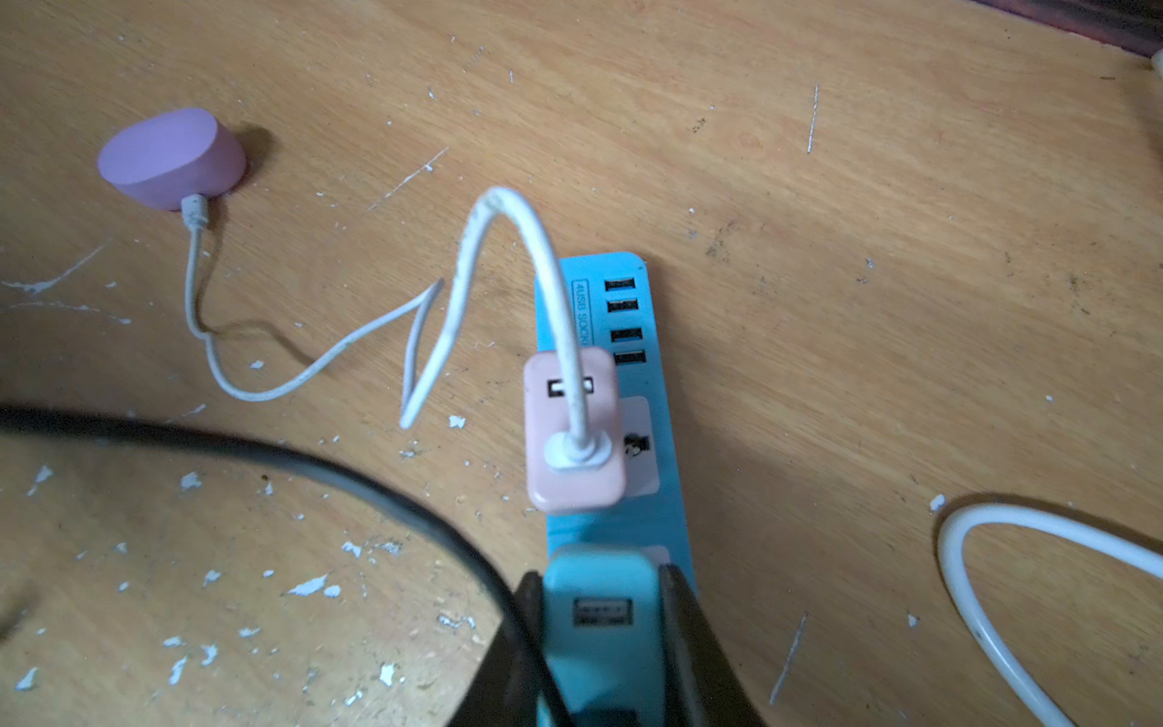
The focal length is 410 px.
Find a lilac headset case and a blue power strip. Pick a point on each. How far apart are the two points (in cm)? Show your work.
Lilac headset case: pixel (175, 155), depth ~ 21.0 cm
Blue power strip: pixel (607, 278), depth ~ 17.0 cm
Offset in the image plane ~ 23.2 cm
Depth offset = 21.0 - 17.0 = 4.0 cm
Straight-line distance = sqrt(offset in the image plane**2 + depth offset**2) = sqrt(23.2**2 + 4.0**2) = 23.5 cm
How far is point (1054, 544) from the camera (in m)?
0.16
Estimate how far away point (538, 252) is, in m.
0.07
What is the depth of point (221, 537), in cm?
17.1
